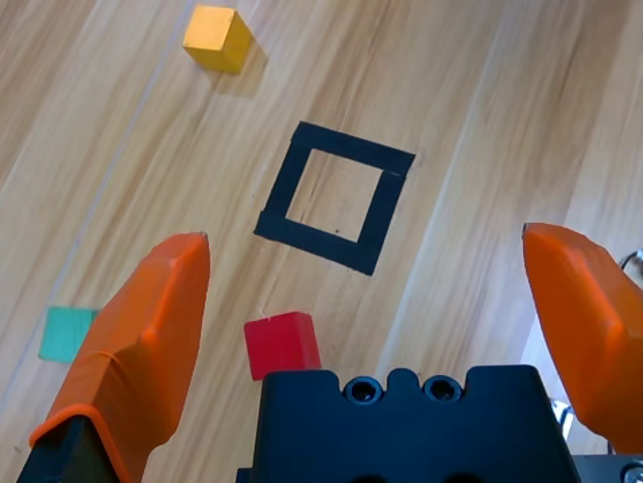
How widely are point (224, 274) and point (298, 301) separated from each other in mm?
67

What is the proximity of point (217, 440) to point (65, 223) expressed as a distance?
0.774 feet

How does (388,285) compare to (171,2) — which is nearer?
(388,285)

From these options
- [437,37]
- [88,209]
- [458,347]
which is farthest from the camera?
[88,209]

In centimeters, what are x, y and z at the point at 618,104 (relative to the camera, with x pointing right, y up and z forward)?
(22.2, 10.3, 38.5)

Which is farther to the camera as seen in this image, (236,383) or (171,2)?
(171,2)

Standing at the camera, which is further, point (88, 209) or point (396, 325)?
point (88, 209)

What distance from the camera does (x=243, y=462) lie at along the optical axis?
398 mm

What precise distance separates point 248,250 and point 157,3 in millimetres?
269

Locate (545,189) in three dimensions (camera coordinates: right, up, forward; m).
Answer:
(0.165, 0.038, 0.386)

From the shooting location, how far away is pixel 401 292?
39.6 cm

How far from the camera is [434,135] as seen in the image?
415 mm

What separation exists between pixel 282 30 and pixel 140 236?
8.68 inches

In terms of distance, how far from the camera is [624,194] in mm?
372

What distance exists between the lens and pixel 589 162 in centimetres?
38.2

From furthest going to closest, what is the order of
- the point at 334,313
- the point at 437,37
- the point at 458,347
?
the point at 437,37 > the point at 334,313 > the point at 458,347

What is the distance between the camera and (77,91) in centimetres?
50.6

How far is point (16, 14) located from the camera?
1.793 ft

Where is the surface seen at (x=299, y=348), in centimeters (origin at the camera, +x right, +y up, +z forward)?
(-1.4, -7.2, 36.4)

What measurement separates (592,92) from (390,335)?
0.786 feet

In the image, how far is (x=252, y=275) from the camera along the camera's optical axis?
427mm

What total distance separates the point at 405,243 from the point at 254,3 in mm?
266

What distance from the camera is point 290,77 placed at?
45.6 centimetres
